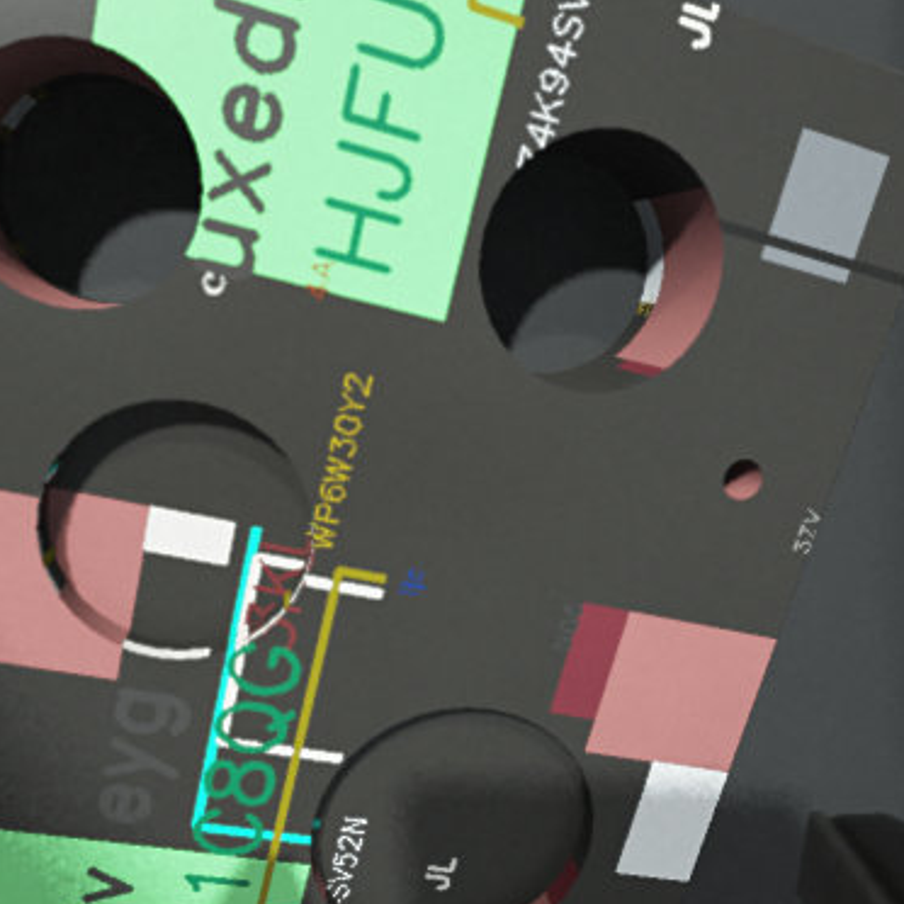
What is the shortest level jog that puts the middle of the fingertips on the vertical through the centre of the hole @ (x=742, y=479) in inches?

2.5 in

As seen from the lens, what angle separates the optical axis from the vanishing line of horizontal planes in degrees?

75°

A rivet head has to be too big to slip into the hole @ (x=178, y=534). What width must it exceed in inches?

1.5 in

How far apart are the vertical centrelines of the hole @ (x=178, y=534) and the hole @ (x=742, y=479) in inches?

3.3 in

